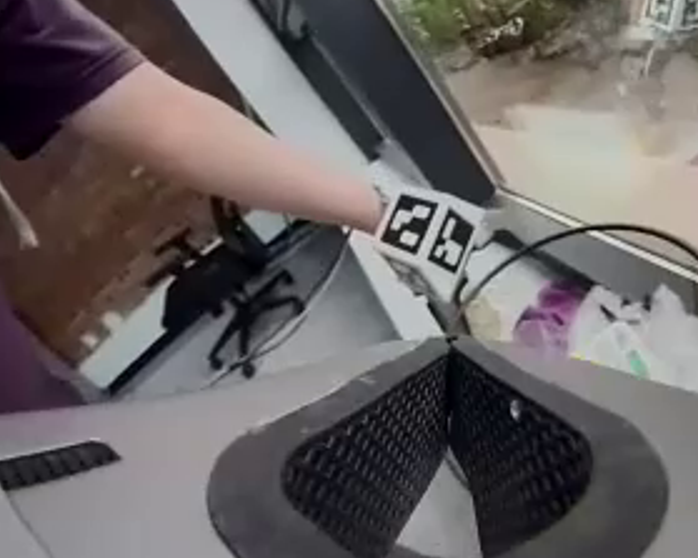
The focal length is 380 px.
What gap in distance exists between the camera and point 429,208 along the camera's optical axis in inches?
12.53

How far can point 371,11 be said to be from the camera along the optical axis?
1.795 ft

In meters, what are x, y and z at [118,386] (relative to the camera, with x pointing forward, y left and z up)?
(2.764, 1.662, -0.837)

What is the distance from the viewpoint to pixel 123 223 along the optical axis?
2285mm

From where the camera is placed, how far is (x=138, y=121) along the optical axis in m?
0.302

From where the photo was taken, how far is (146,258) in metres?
2.408

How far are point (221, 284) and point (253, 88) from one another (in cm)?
85.0

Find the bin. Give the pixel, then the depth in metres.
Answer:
[616,296], 0.290 metres

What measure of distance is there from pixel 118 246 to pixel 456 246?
2.539 metres

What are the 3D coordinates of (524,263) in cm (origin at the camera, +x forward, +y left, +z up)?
(63.3, -30.7, 1.5)

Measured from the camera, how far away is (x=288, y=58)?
4.216 ft

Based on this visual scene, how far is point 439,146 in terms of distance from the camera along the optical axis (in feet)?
2.255

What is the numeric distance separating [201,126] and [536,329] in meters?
0.494

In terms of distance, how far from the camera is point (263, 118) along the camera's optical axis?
4.512ft

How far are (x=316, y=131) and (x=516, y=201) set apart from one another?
98.9 cm
